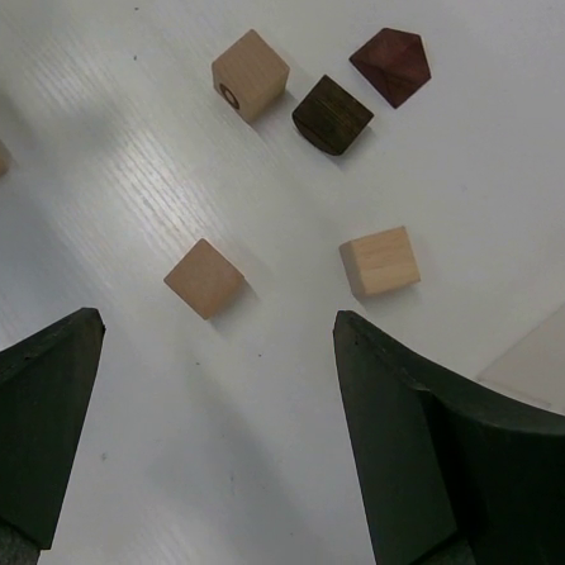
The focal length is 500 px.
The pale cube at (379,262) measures 1.4in across.
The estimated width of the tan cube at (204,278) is 1.3in.
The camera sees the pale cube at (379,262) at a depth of 9.9in.
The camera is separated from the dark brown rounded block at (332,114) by 10.6in.
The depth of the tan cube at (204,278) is 9.9in.
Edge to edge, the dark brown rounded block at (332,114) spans 1.4in.
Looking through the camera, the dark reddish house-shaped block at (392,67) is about 10.8in away.
